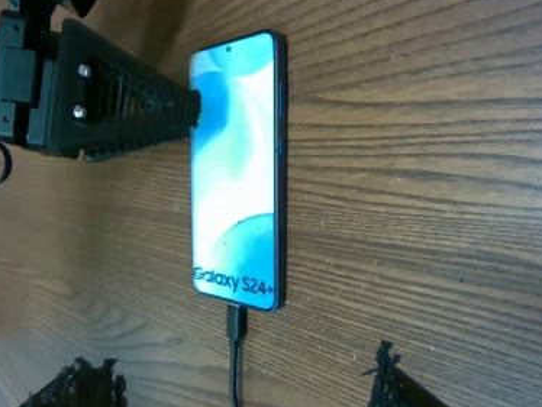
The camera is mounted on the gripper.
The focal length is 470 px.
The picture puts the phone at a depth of 27 cm.
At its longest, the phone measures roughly 16 cm.
